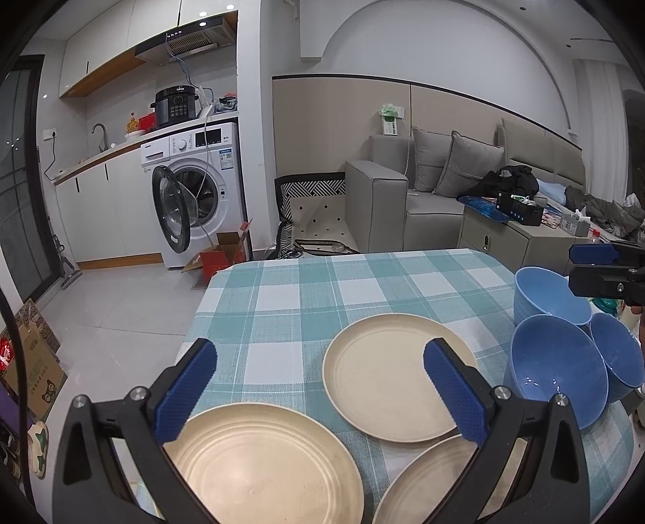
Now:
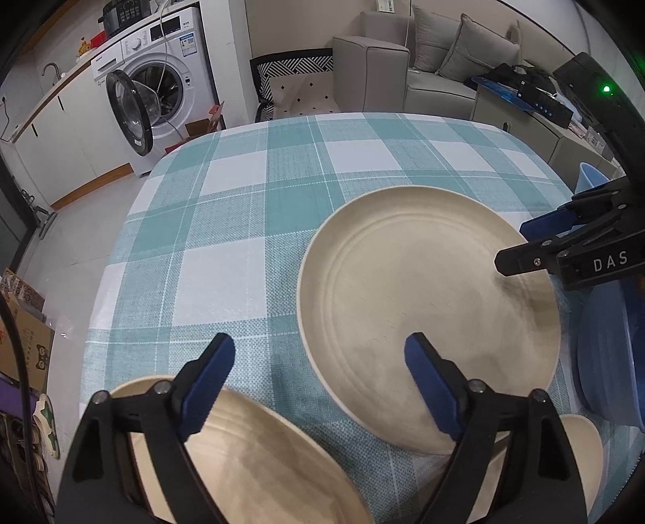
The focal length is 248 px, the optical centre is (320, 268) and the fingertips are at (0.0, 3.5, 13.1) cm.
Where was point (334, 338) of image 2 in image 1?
[341, 392]
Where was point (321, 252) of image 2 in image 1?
[335, 350]
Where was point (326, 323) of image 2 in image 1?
[339, 386]
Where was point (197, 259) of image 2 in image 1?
[258, 349]
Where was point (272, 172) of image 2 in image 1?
[303, 301]
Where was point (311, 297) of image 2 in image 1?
[329, 371]
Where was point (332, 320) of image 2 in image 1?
[342, 384]
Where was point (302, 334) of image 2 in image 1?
[326, 390]
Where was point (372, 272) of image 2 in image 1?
[362, 361]
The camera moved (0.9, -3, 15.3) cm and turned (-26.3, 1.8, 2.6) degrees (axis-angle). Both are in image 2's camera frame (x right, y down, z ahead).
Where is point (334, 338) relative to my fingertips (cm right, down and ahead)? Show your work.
Match in image 1: (341, 392)
Lens distortion: too large to triangulate
Estimated depth ~ 14.3 cm
Right of the camera ~ 0.8 cm
Down from the camera ~ 4.2 cm
Offset = (right, down, depth) - fingertips = (0.8, 4.2, 14.3) - (0.0, 3.5, 13.1) = (0.8, 0.7, 1.2) cm
Between the fingers? maybe
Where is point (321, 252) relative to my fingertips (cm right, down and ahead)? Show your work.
Match in image 1: (335, 350)
Lens distortion: too large to triangulate
Estimated depth ~ 16.5 cm
Right of the camera = (x - centre x) * depth / focal length = (321 - 320) * 16.5 / 248 = 0.1 cm
Down from the camera = (y - centre y) * depth / focal length = (252 - 268) * 16.5 / 248 = -1.1 cm
Offset = (right, down, depth) - fingertips = (0.1, -1.1, 16.5) - (0.0, 3.5, 13.1) = (0.1, -4.6, 3.4) cm
Between the fingers? no
